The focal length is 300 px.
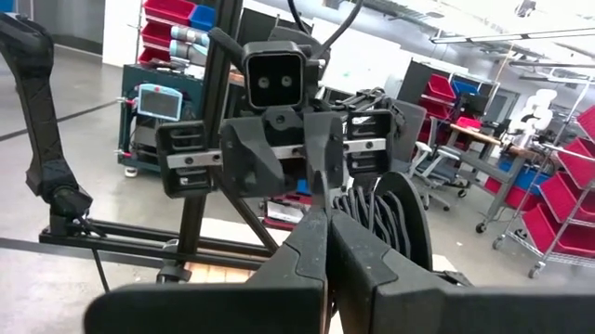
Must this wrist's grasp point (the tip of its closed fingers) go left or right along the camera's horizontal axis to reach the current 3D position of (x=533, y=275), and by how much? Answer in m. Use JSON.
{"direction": "right", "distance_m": 2.045}

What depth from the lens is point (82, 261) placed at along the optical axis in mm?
1511

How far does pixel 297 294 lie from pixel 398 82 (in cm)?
527.7

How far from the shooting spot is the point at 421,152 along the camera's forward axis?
3.397 m

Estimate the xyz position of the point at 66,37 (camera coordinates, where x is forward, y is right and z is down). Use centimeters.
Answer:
(505.4, -394.8, -223.4)

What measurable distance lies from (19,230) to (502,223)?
4359mm

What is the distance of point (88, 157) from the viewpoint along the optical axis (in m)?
2.520

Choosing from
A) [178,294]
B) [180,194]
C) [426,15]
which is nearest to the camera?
[178,294]

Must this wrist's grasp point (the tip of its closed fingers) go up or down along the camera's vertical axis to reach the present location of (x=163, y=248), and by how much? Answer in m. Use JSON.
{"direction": "down", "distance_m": 0.149}

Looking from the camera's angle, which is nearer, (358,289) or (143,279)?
(358,289)

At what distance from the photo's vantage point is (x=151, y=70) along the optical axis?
7.016 ft

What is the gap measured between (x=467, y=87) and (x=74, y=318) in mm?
5415

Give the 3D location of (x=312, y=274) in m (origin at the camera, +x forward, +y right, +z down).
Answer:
(0.061, 0.003, 0.021)

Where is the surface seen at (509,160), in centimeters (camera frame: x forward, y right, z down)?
(323.2, 227.7, -8.6)

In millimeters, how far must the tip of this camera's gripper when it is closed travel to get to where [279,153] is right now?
115

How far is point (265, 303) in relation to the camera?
0.114ft

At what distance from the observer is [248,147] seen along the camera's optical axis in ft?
0.584

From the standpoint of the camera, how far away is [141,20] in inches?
156.27

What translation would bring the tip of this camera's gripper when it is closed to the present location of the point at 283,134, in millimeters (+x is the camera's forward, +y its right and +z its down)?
(108, -22, -43)

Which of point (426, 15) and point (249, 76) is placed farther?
point (426, 15)

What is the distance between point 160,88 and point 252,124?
2.198 m

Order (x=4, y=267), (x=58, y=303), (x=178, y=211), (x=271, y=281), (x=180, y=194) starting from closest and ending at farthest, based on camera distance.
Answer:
(x=271, y=281)
(x=180, y=194)
(x=58, y=303)
(x=4, y=267)
(x=178, y=211)

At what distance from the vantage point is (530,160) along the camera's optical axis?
117.95 inches

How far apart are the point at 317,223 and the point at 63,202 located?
2.123ft

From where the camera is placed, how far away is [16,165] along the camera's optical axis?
7.072ft

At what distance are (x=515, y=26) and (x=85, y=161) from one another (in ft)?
19.017

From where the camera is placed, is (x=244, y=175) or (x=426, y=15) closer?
(x=244, y=175)
